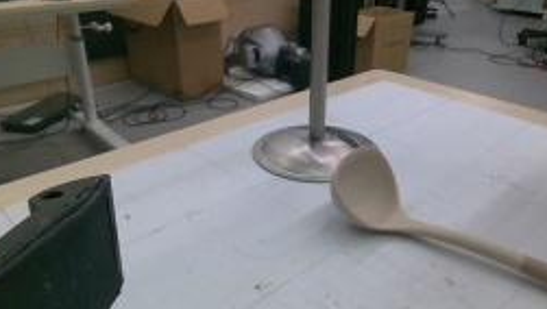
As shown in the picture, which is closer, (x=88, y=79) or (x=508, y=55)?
(x=88, y=79)

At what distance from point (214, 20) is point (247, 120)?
6.058ft

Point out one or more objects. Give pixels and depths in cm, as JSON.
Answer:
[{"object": "spoon", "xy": [371, 192], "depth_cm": 41.8}]

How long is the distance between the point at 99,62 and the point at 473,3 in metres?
3.884

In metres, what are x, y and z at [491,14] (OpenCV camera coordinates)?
(2.126, -1.369, 4.524)

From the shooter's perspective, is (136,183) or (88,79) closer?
(136,183)

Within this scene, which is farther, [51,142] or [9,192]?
[51,142]

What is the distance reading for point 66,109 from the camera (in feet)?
7.197

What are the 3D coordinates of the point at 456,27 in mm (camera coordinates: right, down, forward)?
(1583, -1099, 4024)

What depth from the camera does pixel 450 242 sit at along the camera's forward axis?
384 millimetres

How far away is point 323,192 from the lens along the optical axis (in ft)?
1.555

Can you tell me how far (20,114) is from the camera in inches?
86.31

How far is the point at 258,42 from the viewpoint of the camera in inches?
105.54

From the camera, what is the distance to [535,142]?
1.942ft

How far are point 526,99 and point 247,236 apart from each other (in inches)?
100.89

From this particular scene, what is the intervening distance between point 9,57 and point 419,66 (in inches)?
92.42

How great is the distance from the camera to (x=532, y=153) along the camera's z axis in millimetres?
560

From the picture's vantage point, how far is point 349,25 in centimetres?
199.8
